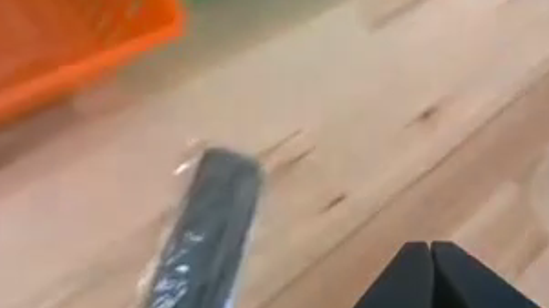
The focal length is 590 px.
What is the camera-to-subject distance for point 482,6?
1.137 ft

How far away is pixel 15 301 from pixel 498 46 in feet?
0.92

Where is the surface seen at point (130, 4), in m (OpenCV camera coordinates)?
(-0.050, -0.054, 0.226)

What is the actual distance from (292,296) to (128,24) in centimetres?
12.8

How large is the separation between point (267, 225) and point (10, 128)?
104 millimetres

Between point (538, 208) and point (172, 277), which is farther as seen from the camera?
point (538, 208)

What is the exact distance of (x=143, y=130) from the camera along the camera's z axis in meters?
0.26

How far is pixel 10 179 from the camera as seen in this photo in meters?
0.23

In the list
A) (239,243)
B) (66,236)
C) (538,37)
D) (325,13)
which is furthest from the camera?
(538,37)

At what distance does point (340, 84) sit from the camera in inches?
11.61

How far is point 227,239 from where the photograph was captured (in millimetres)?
255

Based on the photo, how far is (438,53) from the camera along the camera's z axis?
1.060 ft

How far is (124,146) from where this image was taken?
0.25 metres

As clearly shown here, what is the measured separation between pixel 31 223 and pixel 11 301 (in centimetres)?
2.8

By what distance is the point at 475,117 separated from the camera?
32.2cm

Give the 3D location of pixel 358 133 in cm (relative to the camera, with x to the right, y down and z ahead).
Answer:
(4.2, -1.0, 29.1)

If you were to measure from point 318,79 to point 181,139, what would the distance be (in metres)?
0.07

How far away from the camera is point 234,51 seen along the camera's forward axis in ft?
0.92

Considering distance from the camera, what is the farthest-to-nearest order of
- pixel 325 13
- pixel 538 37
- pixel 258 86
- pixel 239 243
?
pixel 538 37 → pixel 325 13 → pixel 258 86 → pixel 239 243

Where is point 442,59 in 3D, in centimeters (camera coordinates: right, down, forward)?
(9.5, -5.4, 32.4)

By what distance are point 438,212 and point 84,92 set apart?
0.17m

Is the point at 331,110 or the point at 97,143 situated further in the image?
the point at 331,110

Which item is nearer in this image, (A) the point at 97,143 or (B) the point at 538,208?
(A) the point at 97,143
